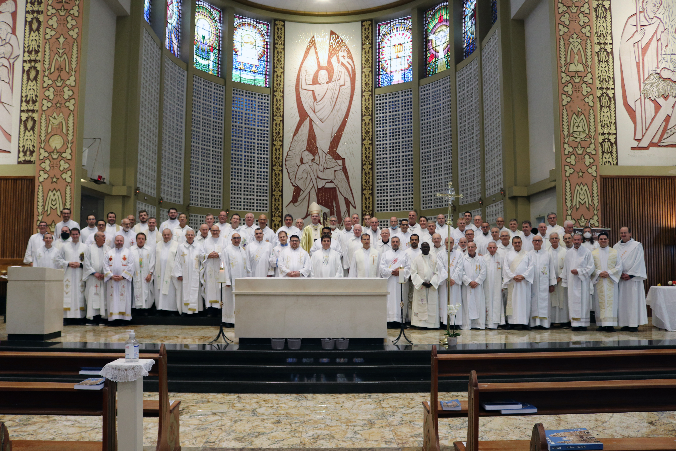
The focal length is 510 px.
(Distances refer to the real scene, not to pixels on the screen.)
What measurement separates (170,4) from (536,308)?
11.8 m

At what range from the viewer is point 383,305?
21.9 ft

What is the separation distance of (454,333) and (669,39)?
826 centimetres

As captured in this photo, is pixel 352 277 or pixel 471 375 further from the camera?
pixel 352 277

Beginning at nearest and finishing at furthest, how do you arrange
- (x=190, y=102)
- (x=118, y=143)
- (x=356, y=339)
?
1. (x=356, y=339)
2. (x=118, y=143)
3. (x=190, y=102)

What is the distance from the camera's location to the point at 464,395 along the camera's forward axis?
5340 mm

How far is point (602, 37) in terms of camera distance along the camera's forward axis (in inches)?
405

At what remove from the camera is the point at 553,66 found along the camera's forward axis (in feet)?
33.5

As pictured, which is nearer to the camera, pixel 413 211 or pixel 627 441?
pixel 627 441

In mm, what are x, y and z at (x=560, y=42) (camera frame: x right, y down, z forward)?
(4412, -3631, 10195)

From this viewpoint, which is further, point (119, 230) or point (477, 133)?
point (477, 133)

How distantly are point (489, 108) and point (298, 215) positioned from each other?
6248 millimetres

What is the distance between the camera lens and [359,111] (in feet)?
51.8

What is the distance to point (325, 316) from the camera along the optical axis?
6.54 meters

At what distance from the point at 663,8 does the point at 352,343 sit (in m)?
9.42

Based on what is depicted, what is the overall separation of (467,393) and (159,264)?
6.17 m

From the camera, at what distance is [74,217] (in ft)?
33.0

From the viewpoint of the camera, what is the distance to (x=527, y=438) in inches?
160

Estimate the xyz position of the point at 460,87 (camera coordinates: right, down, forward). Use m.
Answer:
(3.39, -3.81, 14.22)

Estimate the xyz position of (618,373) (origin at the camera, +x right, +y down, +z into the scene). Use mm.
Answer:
(3044, 1606, 5594)

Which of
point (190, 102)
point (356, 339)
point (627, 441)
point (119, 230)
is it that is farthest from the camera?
point (190, 102)

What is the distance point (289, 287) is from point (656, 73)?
344 inches

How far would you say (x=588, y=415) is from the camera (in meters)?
4.66
